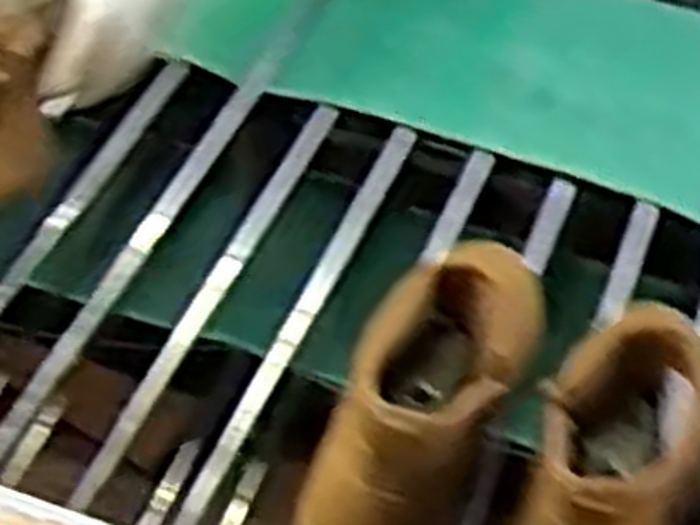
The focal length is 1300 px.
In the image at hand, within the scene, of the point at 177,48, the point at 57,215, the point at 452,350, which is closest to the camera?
the point at 452,350

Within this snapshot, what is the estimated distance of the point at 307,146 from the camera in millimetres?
1071

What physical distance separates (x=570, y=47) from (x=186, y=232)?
1.270 ft

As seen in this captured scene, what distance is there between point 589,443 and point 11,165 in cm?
45.5

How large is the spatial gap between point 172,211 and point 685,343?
1.412 ft

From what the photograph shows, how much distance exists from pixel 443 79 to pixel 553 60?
106 millimetres

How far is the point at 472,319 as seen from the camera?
2.431ft

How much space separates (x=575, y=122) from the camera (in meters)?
1.132

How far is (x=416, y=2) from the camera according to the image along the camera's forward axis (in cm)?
118.7

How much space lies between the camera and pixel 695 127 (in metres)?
1.158

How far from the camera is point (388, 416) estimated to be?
0.683 m

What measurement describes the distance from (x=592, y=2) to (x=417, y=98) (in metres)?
0.238

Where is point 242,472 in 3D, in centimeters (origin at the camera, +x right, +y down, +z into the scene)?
(-10.0, 19.5, 119.8)

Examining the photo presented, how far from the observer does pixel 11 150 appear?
91.8cm

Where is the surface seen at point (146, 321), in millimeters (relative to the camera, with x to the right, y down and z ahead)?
(-203, 59, 1291)

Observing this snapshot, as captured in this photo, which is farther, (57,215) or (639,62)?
(639,62)

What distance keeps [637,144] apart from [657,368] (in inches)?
18.03

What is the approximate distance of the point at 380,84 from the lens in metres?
1.098

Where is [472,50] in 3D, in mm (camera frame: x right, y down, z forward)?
(108, -186, 1167)

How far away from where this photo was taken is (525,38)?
3.881ft

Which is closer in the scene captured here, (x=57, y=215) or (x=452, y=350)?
(x=452, y=350)

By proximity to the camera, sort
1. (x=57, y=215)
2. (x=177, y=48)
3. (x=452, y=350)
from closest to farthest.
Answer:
(x=452, y=350)
(x=57, y=215)
(x=177, y=48)
